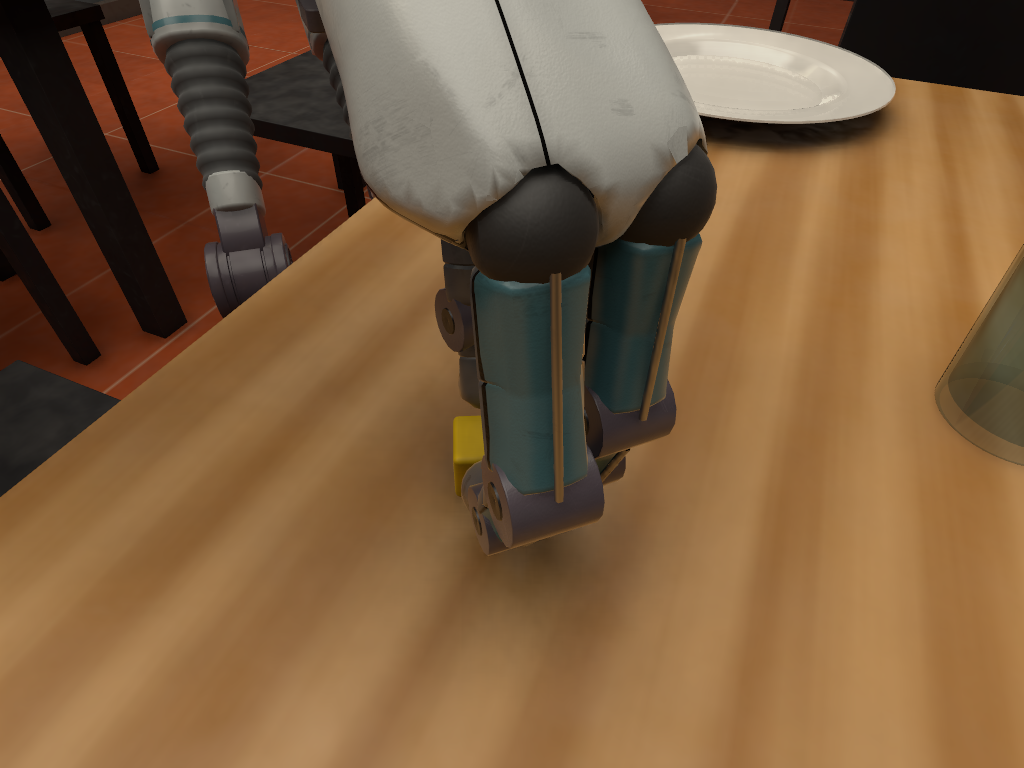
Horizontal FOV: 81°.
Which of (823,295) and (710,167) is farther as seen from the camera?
(823,295)

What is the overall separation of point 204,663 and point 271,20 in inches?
155.51

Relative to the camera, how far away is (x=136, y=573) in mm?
196

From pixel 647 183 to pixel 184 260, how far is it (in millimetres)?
1798

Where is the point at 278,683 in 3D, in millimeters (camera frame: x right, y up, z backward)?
(-67, -86, -174)

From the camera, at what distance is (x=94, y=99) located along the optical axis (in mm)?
2429

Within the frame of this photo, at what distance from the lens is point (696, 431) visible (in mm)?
247

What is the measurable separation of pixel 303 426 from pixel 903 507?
0.759 ft

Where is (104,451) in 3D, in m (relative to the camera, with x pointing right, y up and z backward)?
(-0.157, -0.026, -0.232)

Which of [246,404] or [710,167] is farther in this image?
[246,404]

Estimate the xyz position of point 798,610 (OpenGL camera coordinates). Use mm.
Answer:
(92, -73, -193)

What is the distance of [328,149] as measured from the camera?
43.74 inches

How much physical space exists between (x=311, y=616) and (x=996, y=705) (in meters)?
0.20

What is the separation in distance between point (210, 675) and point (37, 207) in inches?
80.45

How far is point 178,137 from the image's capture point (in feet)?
7.19

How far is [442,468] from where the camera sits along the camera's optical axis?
0.23 metres

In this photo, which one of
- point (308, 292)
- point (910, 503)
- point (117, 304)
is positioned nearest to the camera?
point (910, 503)

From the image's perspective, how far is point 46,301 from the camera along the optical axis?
120.5 cm

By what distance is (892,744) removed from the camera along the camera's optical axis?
166 mm

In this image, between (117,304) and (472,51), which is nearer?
(472,51)

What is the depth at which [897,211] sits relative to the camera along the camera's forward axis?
385mm

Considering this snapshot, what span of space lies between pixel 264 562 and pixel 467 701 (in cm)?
8.2

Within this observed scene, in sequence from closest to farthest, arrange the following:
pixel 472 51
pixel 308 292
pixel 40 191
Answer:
1. pixel 472 51
2. pixel 308 292
3. pixel 40 191
